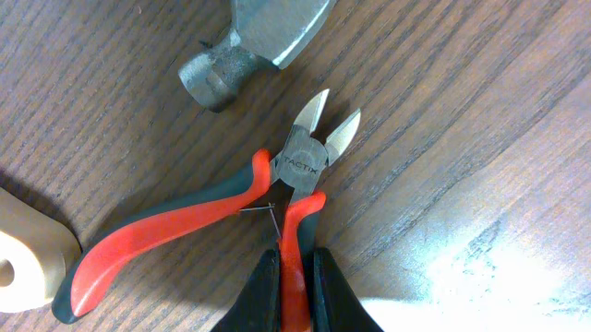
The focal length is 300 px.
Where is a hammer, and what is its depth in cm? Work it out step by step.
Pixel: (275, 26)
Endpoints: (232, 22), (284, 67)
Span in pixels = √((284 − 232)² + (67 − 22)²) = 69 px
True span ≈ 1.7 cm
Distance from the camera = focal length × true span ÷ span in pixels = 300 × 1.7 ÷ 69 = 7.4 cm
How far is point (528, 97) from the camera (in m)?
0.086
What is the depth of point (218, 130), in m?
0.095
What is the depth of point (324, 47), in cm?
8.9
